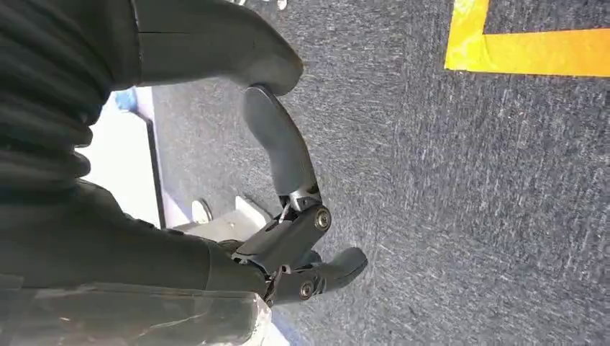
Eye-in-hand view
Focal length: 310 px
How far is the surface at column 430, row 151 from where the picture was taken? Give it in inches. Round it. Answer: 25 in.
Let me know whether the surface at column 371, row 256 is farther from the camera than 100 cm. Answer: No.
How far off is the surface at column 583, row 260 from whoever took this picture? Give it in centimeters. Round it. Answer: 47 cm.
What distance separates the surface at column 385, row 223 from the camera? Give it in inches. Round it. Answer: 30 in.
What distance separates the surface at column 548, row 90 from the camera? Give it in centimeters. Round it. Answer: 46 cm.
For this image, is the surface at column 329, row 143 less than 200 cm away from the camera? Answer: Yes.
